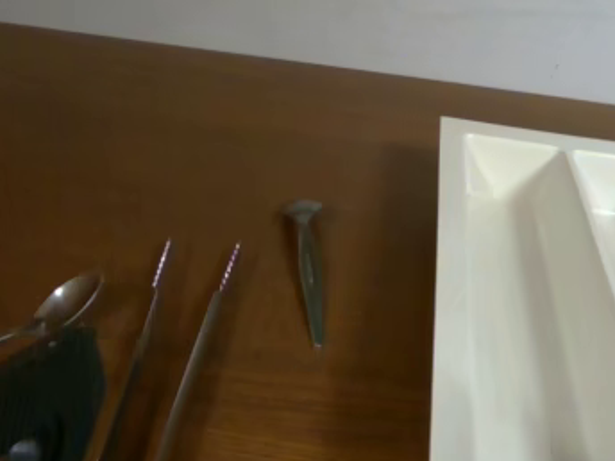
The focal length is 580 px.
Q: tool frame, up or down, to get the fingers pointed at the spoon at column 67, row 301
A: Down
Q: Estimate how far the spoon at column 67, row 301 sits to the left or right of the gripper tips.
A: Left: 16.6 centimeters
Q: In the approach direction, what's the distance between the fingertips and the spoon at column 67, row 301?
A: About 16.7 centimeters
